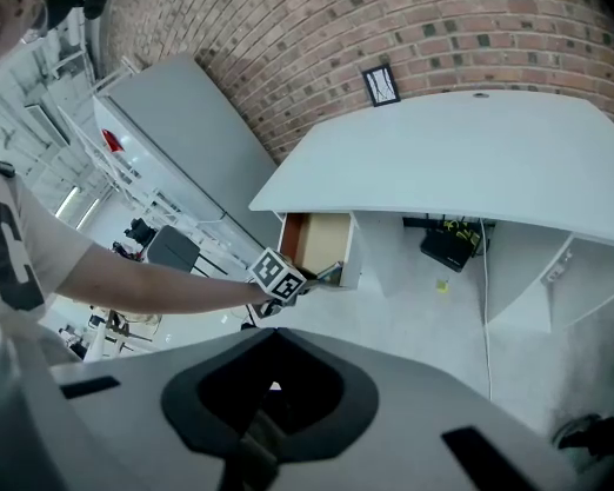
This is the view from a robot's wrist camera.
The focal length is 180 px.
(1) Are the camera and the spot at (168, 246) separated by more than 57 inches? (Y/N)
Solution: N.
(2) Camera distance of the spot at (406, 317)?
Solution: It's 32.9 inches away.
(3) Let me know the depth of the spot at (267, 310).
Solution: 15.4 inches or so.
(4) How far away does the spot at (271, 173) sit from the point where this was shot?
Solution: I'd estimate 43.3 inches.
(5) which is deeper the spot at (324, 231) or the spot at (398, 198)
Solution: It would be the spot at (324, 231).
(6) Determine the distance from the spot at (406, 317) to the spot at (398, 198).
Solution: Estimated: 29.8 inches.
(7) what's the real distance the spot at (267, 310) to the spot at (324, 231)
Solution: About 15.6 inches.
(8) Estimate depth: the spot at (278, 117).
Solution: 34.1 inches.
